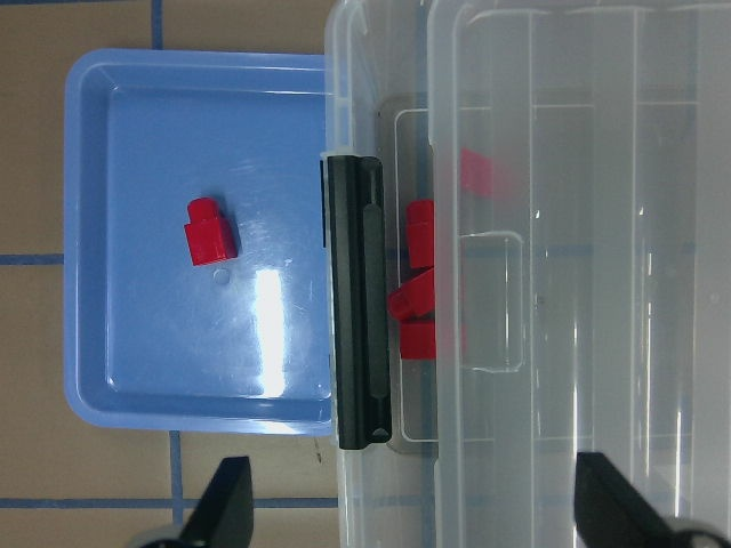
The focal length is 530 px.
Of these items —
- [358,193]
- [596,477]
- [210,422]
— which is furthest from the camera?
[210,422]

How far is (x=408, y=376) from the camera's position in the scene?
19.40 inches

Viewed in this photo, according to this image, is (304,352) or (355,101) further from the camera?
(304,352)

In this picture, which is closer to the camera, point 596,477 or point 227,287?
point 596,477

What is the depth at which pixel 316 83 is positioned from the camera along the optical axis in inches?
18.42

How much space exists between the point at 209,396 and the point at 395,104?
0.321m

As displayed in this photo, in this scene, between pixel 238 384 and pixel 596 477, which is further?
pixel 238 384

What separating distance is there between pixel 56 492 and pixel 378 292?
41.5 centimetres

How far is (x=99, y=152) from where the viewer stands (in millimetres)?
479

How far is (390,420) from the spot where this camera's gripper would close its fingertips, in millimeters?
169

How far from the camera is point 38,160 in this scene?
49.0cm

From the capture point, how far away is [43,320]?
50.0 centimetres

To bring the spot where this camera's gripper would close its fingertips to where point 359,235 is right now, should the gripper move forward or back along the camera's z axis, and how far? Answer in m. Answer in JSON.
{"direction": "forward", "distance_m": 0.154}

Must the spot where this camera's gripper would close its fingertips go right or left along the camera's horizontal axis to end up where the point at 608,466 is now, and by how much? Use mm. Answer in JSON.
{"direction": "right", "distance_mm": 48}

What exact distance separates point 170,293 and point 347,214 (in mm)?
257

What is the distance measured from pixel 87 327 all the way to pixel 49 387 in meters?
0.082

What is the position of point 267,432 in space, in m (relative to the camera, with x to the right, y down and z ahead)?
(-0.091, 0.141, 0.477)

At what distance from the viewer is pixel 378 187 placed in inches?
12.49

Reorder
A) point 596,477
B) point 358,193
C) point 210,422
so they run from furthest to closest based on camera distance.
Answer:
1. point 210,422
2. point 358,193
3. point 596,477

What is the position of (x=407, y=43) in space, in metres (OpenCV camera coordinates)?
(0.027, -0.164, 0.373)

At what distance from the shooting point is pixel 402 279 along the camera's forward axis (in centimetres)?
47.8

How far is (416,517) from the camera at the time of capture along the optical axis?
1.650 feet

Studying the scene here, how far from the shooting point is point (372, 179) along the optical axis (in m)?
0.315

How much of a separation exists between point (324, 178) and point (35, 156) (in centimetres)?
33.5

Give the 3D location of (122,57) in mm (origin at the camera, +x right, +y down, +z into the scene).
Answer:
(-210, -187, 452)

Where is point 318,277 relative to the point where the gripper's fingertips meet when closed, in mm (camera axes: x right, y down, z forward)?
(-59, -56, 332)

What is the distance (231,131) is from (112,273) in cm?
17.2
